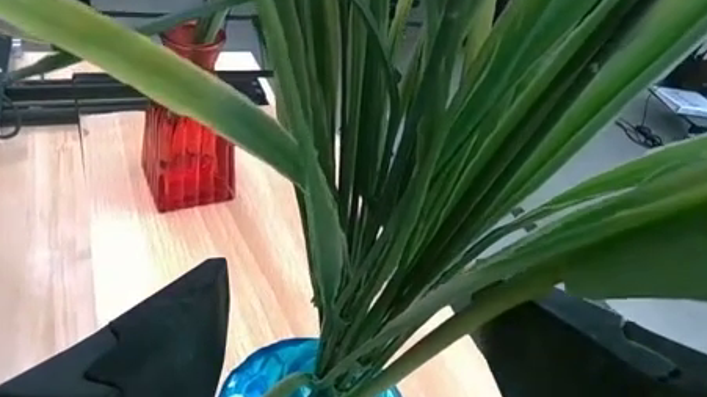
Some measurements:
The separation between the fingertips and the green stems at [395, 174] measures 2.8cm.
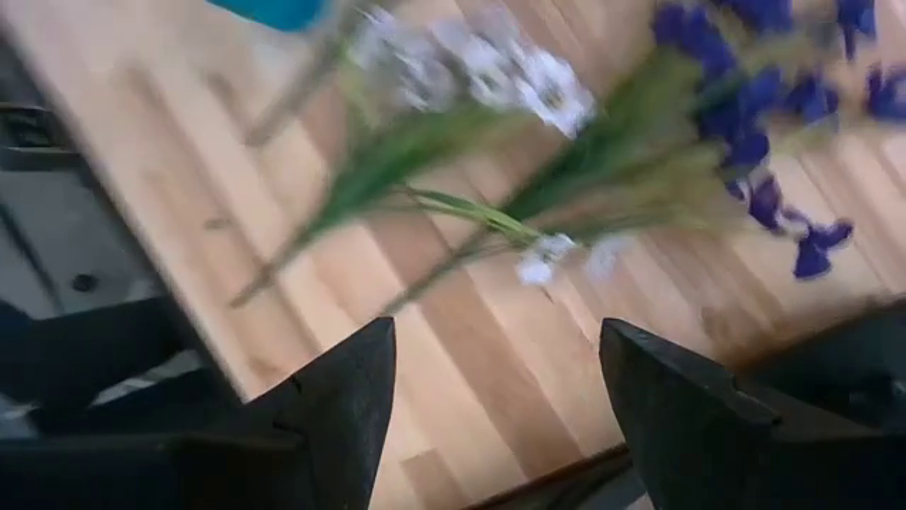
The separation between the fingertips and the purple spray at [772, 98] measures 18.2cm.
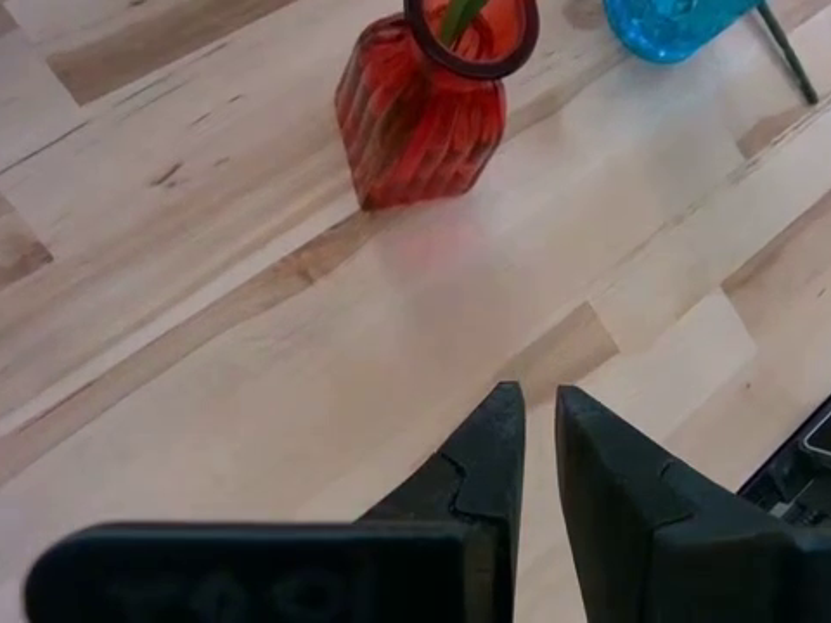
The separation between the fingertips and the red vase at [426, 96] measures 10.6cm.
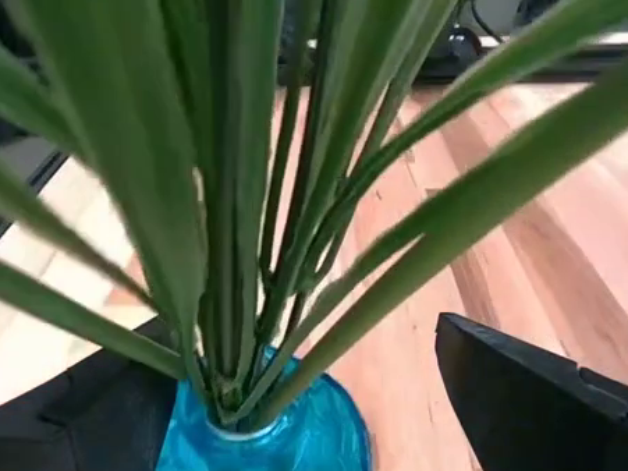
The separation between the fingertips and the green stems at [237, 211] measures 5.2cm.
